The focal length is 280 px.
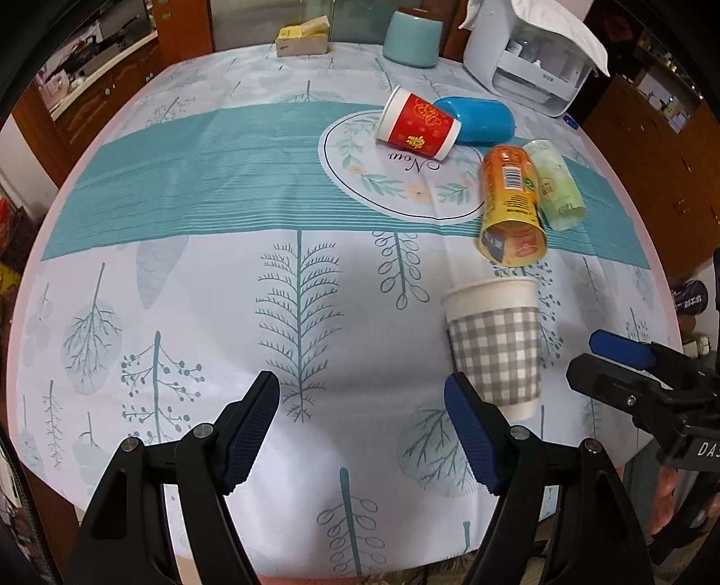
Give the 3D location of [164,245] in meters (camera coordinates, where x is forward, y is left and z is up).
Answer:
(0.202, 0.174, 0.054)

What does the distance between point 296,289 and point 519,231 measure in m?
0.21

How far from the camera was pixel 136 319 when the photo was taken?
17.5 centimetres

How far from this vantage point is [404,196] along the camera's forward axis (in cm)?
24.9

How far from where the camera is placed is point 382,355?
0.630 feet

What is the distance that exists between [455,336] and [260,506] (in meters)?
0.18

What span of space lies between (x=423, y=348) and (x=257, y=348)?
119 mm

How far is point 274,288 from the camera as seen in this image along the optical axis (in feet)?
0.66

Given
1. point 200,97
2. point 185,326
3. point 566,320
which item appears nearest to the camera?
point 185,326

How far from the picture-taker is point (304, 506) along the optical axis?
0.15 m

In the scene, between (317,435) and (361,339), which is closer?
(317,435)

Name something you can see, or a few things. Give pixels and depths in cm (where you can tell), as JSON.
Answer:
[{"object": "grey check band", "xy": [495, 341]}, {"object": "blue cup", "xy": [481, 119], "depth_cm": 25.9}, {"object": "red paper cup", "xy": [418, 123], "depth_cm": 22.7}, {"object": "orange cup", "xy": [510, 202], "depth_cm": 19.4}, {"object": "pale green cup", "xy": [555, 184], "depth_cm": 23.1}, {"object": "teal canister", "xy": [412, 38]}]

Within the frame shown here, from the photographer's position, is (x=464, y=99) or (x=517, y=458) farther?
(x=464, y=99)

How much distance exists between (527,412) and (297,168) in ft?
0.92

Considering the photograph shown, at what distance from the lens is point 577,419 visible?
0.19 m

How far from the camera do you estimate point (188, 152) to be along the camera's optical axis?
0.25m

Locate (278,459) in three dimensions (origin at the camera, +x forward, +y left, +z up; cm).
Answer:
(15.8, 5.3, -10.2)

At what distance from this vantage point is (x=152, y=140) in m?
0.25
